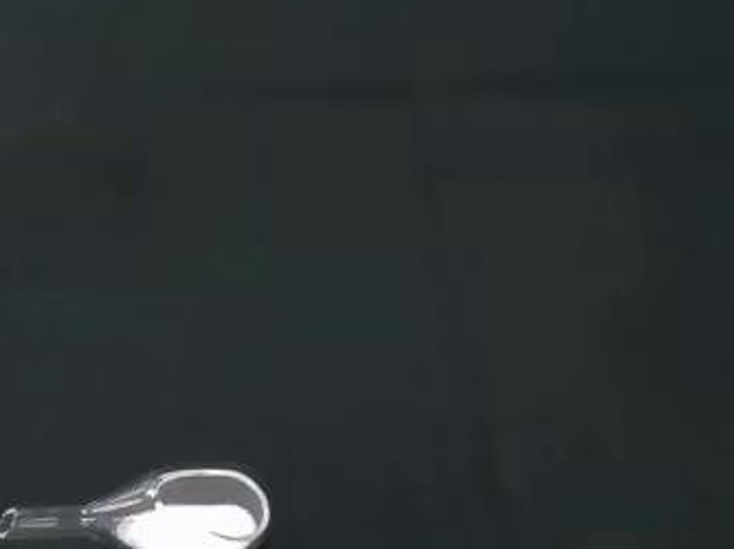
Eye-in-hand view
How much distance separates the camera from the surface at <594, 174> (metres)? 0.715 m.
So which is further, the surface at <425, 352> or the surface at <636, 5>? The surface at <636, 5>.
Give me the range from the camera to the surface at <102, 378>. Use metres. 0.594 m.
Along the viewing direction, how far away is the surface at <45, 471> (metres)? 0.557 m.
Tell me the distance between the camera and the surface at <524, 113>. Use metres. 0.749 m.
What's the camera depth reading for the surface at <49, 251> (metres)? 0.648 m.
